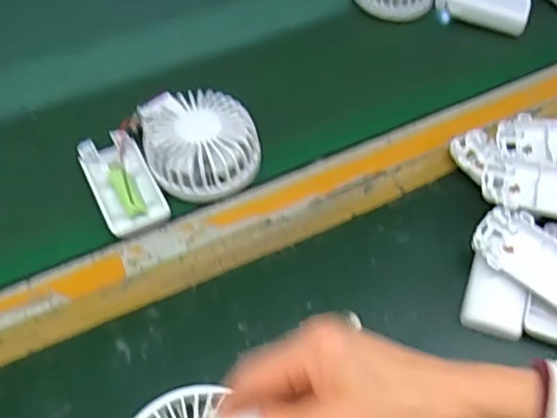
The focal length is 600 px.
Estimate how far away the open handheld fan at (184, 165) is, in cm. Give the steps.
Edges: (90, 189), (253, 120)
True size ≈ 13.9 cm
Apparent size = √((253 - 90)² + (189 - 120)²) = 177 px
Distance = focal length · true size / apparent size = 600 · 13.9 / 177 = 47.1 cm
